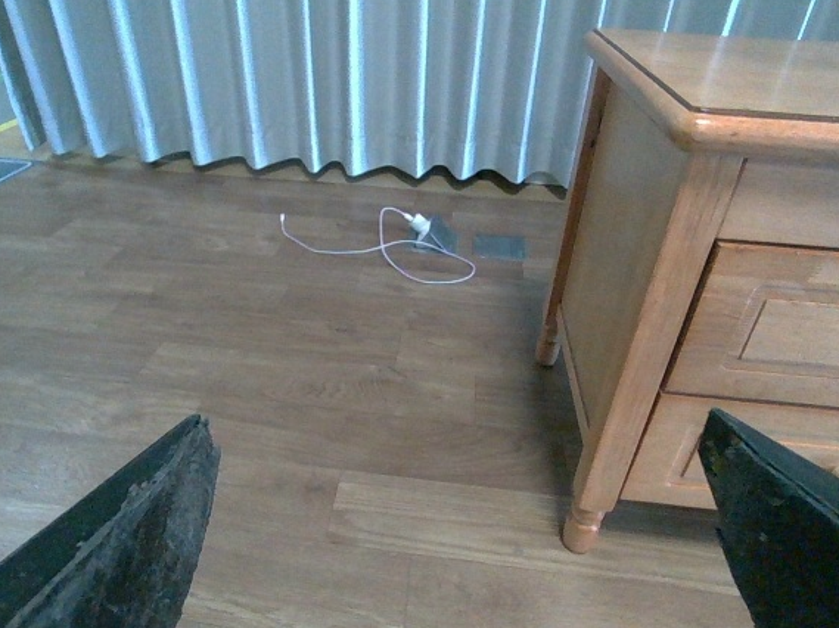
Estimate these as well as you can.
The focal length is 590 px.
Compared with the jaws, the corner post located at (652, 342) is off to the right.
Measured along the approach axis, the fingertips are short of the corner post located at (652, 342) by 33.8 cm.
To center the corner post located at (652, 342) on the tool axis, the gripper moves 20.8 cm to the right and 19.5 cm down.
